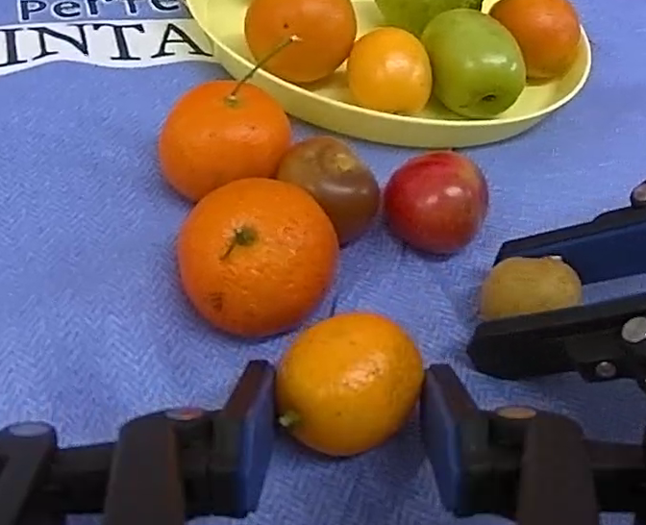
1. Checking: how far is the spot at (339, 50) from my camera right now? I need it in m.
0.257 metres.
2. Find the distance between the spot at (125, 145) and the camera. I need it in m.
0.234 metres.
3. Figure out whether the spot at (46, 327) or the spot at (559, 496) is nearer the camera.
The spot at (559, 496).
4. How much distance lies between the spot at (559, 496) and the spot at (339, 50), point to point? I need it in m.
0.207 metres.
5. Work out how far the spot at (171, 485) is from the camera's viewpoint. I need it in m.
0.087 metres.
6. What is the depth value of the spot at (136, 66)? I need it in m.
0.266 metres.
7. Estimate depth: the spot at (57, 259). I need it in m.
0.196 metres.
